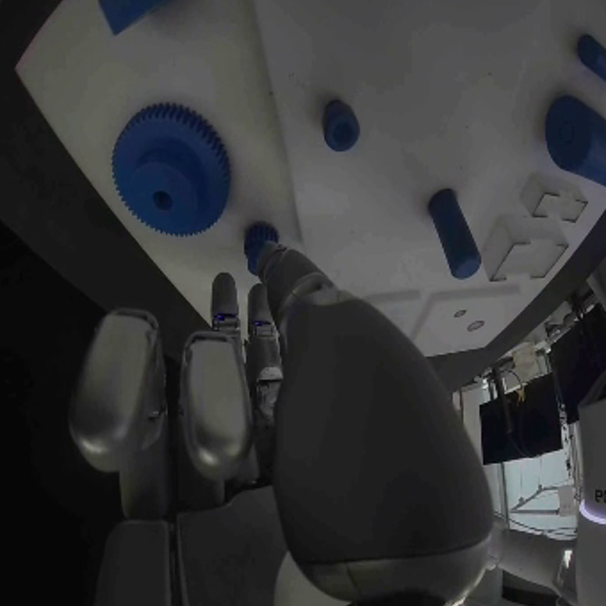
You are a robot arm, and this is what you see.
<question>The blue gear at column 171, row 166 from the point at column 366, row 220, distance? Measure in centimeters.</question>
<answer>about 10.0 cm</answer>
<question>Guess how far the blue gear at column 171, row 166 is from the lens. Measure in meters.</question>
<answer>about 0.089 m</answer>
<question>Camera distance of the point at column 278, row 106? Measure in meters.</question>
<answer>about 0.084 m</answer>
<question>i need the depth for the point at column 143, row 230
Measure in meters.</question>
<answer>about 0.136 m</answer>
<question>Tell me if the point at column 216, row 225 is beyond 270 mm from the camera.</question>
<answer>nope</answer>
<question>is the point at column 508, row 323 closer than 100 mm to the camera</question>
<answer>nope</answer>
